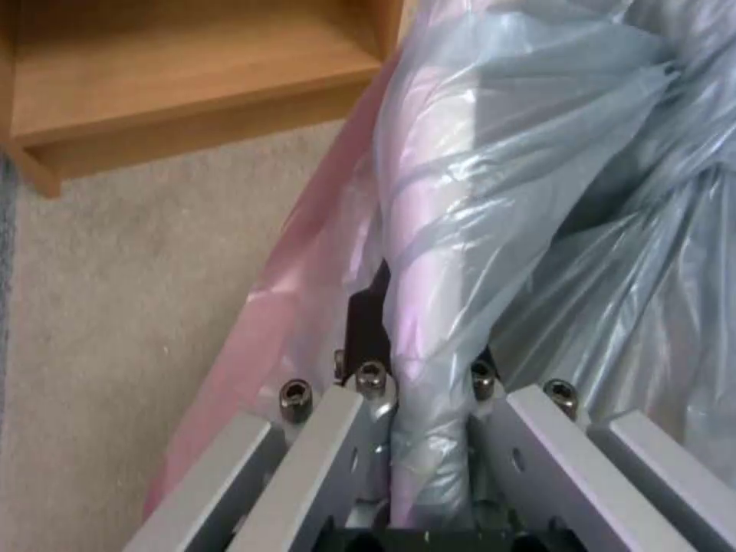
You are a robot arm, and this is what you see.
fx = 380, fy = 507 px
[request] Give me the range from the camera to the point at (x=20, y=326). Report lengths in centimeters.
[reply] 35.5 cm.
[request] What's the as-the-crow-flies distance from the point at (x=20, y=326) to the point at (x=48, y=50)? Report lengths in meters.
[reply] 0.210 m.
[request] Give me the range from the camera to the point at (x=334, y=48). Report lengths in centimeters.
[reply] 42.8 cm.
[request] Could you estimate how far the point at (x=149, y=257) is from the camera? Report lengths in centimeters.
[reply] 39.0 cm.
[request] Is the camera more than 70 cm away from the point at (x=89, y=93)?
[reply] No.
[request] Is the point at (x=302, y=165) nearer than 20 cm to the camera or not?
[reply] No.
